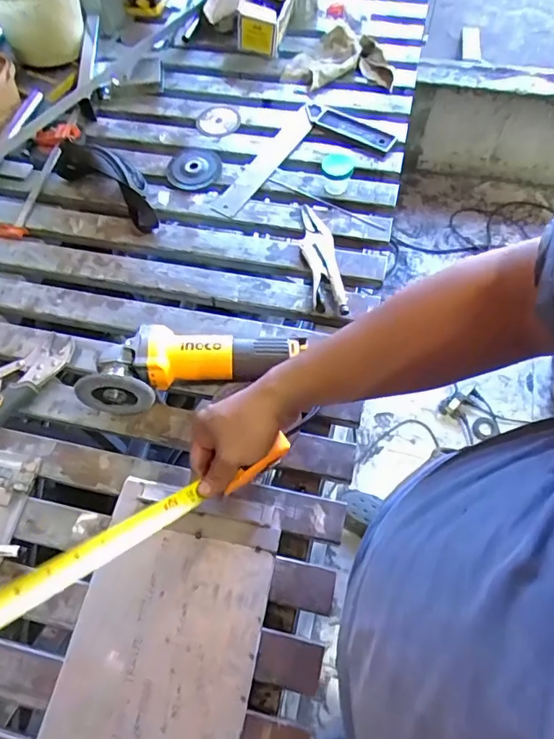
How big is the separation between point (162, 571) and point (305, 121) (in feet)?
2.52

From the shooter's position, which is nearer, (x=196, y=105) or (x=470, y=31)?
(x=196, y=105)

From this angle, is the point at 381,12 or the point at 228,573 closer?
the point at 228,573

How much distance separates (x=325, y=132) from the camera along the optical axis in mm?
868

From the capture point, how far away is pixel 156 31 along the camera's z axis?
100.6 centimetres

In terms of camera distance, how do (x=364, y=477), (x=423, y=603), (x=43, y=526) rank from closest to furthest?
(x=423, y=603) < (x=43, y=526) < (x=364, y=477)

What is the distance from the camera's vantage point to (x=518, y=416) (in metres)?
1.51

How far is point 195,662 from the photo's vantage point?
52.3 cm

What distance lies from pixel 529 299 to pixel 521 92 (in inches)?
63.44

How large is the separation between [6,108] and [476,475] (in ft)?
3.13

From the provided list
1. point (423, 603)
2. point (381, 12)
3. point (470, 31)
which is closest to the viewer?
point (423, 603)

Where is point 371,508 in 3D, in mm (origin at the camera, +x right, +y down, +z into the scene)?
(268, 395, 1393)

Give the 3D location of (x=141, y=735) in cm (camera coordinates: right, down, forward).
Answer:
(-13.7, 36.9, 49.6)

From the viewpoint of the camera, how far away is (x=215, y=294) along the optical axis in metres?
0.73

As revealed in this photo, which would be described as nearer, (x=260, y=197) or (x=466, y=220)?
(x=260, y=197)

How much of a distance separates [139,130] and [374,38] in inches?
19.53

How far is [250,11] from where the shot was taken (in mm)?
913

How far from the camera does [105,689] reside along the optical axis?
1.702 ft

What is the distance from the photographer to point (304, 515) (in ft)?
1.93

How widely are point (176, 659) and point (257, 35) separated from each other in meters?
1.03

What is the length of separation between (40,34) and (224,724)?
3.636ft

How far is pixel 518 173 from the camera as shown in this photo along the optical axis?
191.7 cm

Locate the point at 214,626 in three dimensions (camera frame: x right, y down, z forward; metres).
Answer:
(-0.068, 0.281, 0.538)
